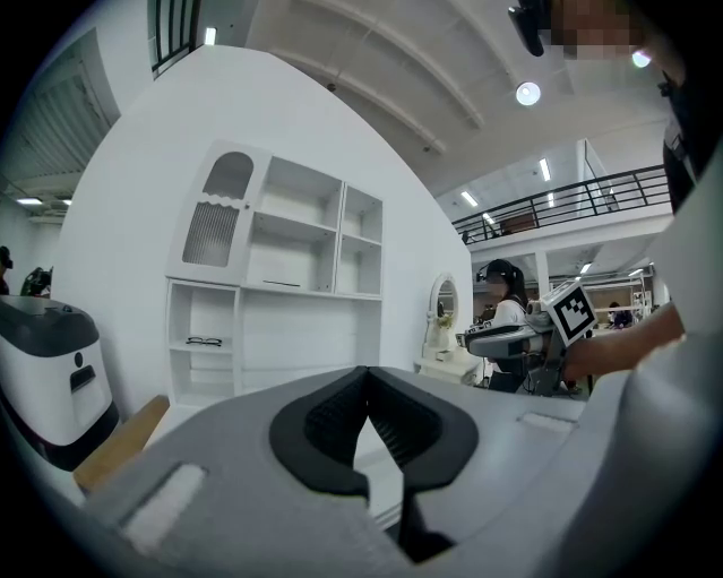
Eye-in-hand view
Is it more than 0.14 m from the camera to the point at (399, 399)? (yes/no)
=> No.
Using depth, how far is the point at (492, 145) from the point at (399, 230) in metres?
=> 4.392 m or so.
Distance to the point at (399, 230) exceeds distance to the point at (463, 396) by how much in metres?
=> About 1.361 m.
